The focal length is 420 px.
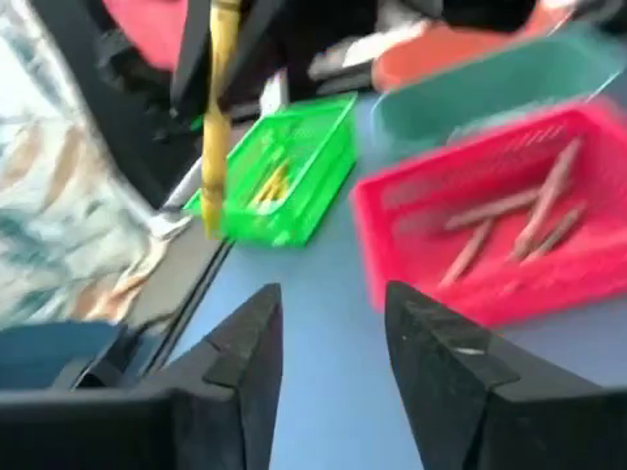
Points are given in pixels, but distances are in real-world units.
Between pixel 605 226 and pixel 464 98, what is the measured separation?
16.2cm

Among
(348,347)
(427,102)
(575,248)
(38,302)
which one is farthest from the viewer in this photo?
(38,302)

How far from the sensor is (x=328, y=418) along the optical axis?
0.806 feet

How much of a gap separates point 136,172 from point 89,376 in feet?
6.78

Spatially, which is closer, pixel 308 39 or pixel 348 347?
pixel 308 39

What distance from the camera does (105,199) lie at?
189.6cm

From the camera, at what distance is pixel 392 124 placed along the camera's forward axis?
37.0 cm

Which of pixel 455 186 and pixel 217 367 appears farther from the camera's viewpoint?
pixel 455 186

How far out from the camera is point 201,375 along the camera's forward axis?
6.1 centimetres

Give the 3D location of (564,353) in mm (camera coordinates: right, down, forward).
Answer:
(128, 60, 221)

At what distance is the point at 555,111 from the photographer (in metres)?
0.26

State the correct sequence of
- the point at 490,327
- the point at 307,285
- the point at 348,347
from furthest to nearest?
1. the point at 307,285
2. the point at 348,347
3. the point at 490,327

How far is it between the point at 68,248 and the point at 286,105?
1678 mm

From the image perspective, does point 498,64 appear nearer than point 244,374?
No

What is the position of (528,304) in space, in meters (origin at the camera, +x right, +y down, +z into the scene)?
(0.112, 0.037, 0.226)

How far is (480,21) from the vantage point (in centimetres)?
16.3

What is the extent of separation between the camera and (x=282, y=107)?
0.50 metres

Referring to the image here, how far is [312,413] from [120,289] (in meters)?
1.90

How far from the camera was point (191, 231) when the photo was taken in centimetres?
210.0

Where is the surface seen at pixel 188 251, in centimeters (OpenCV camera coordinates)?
(-59.0, 7.6, 197.7)

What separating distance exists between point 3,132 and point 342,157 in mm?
1759

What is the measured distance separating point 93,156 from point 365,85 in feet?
5.57

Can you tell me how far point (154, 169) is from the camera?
2287 millimetres
